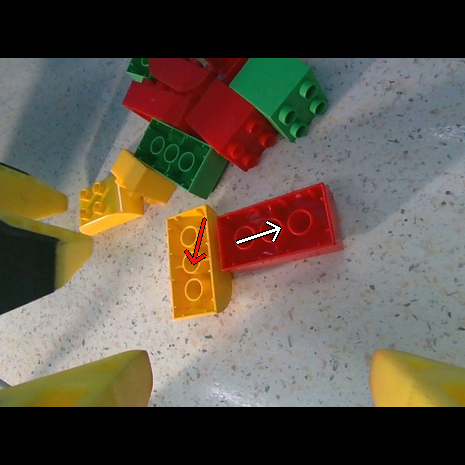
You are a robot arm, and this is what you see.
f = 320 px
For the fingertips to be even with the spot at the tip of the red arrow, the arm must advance 9.8 centimeters.
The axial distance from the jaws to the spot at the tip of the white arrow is 8.8 centimeters.
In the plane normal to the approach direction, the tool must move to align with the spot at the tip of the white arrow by 1.1 centimeters right and 0.7 centimeters up.
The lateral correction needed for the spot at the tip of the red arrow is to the left.
